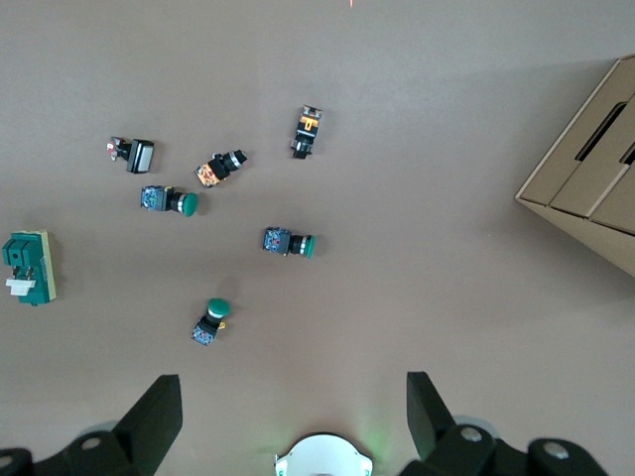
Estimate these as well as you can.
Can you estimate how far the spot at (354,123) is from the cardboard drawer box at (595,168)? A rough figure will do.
The segment joining the cardboard drawer box at (595,168) and the spot at (354,123) has a length of 325mm.
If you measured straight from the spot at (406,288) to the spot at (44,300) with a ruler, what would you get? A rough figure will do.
distance from the spot at (406,288) to the spot at (44,300) is roughly 610mm
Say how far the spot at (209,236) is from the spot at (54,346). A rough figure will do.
Measured in 3D, the distance from the spot at (209,236) to the spot at (54,346) is 367mm.
